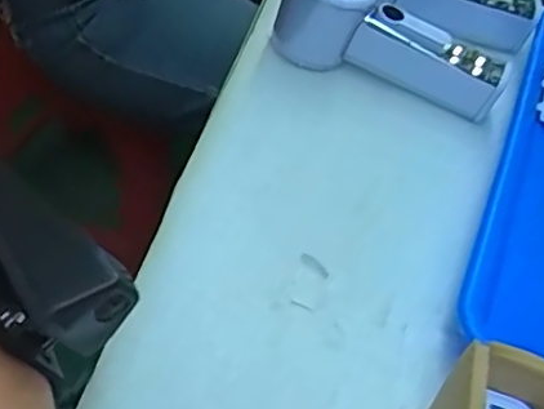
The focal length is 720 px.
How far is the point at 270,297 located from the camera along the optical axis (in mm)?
360

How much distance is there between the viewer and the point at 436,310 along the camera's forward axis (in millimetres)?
376

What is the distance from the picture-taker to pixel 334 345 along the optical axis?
0.352 meters

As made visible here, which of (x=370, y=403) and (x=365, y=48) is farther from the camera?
(x=365, y=48)

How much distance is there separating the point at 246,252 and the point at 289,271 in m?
0.026

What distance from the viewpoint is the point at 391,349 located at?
358mm

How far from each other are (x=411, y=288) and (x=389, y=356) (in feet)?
0.143

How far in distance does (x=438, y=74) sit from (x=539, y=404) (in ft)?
0.804

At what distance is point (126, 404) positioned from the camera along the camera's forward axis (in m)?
0.311

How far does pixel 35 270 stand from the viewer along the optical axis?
211mm

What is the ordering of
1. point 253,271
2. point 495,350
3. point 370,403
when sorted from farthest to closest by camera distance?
point 253,271
point 370,403
point 495,350

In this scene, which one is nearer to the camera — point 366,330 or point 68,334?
point 68,334

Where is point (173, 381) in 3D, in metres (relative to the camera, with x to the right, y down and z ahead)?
(-0.044, 0.079, 0.321)

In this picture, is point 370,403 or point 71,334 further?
point 370,403

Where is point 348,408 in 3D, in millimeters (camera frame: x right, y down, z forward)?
(35, 93, 330)

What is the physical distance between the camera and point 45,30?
834mm

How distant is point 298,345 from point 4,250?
170 millimetres

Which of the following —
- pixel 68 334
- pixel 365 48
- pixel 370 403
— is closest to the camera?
pixel 68 334

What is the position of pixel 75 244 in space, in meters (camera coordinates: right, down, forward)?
(-0.060, 0.012, 0.219)

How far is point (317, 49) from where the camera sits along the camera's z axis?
1.582 ft

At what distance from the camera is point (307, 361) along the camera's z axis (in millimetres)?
341

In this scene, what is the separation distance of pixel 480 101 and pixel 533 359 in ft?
0.758

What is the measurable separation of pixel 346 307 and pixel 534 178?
190 mm
